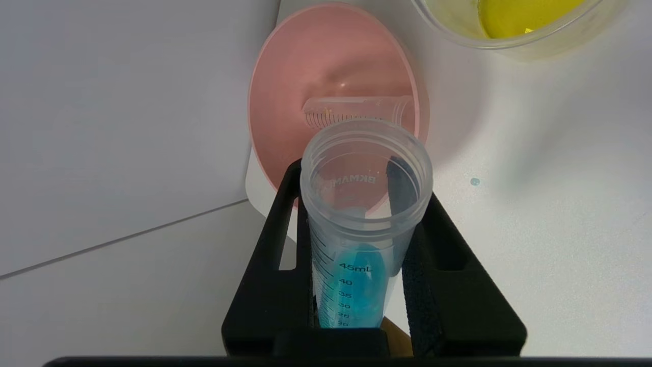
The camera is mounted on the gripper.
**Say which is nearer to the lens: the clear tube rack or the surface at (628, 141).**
There isn't a clear tube rack in this view.

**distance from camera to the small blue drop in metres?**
Around 0.253 metres

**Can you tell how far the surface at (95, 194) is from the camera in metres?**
Around 0.279 metres

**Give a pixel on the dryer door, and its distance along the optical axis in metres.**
No dryer door in view, so I can't say.

